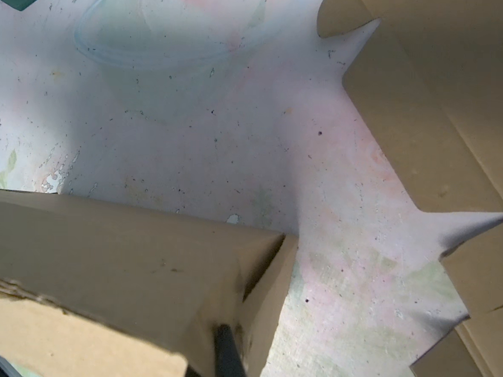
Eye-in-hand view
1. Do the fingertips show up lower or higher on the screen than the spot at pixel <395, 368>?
higher
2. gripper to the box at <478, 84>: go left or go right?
right
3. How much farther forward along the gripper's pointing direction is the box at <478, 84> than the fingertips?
14.5 centimetres
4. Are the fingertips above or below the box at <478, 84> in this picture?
below
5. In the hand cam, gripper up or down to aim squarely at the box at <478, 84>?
up
